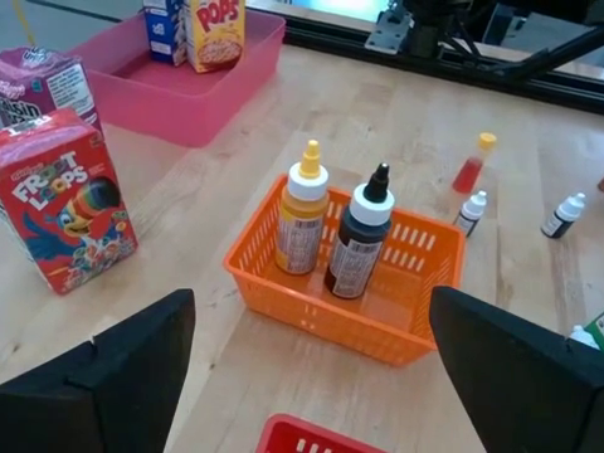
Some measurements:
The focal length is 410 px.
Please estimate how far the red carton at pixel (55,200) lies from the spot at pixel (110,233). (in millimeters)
54 millimetres
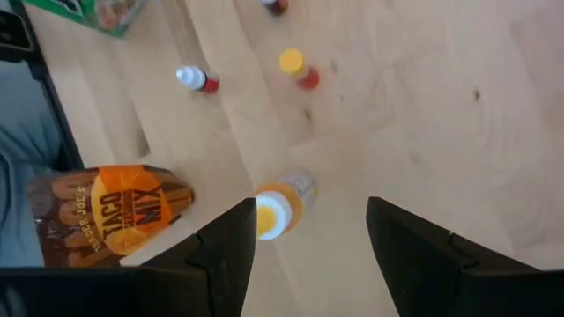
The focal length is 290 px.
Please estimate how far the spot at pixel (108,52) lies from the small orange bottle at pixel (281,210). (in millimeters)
266 millimetres
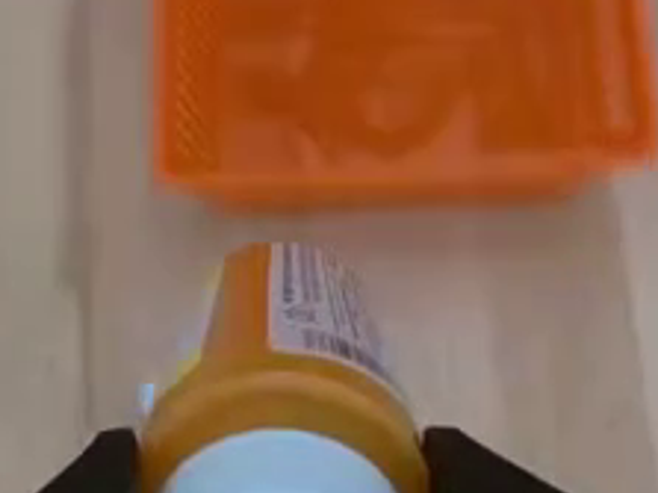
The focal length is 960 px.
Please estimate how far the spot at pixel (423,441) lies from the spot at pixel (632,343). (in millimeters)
249 millimetres
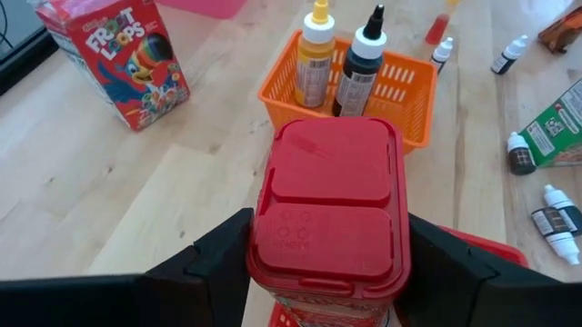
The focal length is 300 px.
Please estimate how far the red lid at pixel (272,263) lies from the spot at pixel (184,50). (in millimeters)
369 millimetres
